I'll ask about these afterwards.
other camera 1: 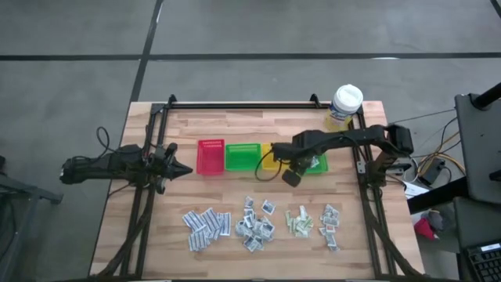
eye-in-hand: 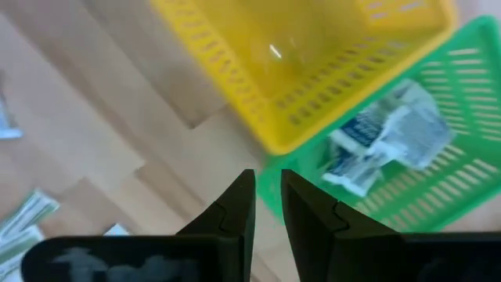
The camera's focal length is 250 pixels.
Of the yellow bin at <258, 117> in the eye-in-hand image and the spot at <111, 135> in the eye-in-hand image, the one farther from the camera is the spot at <111, 135> in the eye-in-hand image.
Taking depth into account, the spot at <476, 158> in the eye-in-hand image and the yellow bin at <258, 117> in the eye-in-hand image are 16.9 cm apart.
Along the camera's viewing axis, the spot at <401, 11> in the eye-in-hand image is 14.2 cm out.
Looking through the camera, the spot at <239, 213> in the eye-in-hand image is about 6.8 cm away.
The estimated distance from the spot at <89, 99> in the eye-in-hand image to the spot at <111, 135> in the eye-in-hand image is 2.9 cm.
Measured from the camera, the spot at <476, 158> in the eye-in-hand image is 18.5 cm away.
